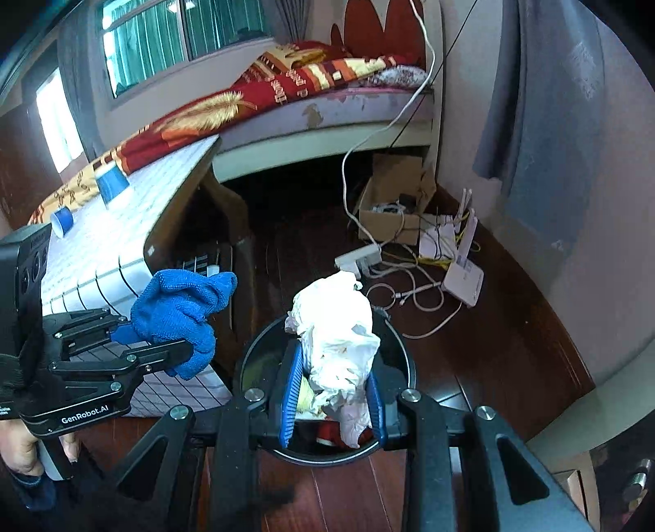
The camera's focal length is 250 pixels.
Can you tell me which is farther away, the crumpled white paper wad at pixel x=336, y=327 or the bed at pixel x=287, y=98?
The bed
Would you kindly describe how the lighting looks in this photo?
Daylight comes in through the windows, while the floor and the area under the bed are rather dark.
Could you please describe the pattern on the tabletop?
The tabletop is white with a grid of thin dark lines.
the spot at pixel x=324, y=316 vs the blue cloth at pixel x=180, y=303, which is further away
The blue cloth at pixel x=180, y=303
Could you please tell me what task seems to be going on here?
Throwing away trash
